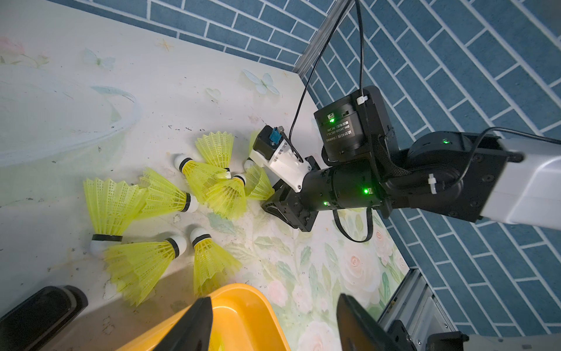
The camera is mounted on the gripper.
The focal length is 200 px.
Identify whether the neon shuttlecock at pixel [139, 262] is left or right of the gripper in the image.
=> That's left.
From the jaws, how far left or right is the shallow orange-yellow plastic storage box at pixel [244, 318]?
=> Around 40 millimeters left.
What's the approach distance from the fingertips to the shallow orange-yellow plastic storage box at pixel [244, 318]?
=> About 98 millimeters, forward only.
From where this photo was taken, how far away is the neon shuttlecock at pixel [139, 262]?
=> Looks like 195 millimeters.
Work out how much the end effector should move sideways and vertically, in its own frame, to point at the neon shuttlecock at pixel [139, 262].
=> It's 134 millimeters left and 61 millimeters down.
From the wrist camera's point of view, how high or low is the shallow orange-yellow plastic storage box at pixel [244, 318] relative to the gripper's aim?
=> 176 millimeters down.
